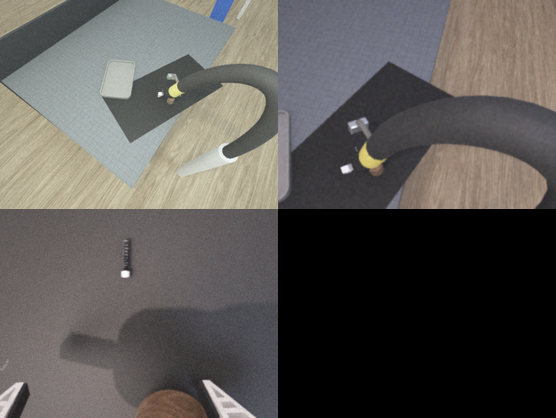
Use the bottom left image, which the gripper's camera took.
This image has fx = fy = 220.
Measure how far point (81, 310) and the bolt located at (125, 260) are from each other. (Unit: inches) 1.4 in
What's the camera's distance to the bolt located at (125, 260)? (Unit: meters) 0.106 m
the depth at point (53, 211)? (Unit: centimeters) 11.1 cm
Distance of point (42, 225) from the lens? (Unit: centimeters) 11.4 cm
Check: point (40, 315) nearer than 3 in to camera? No
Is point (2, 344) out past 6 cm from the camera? Yes
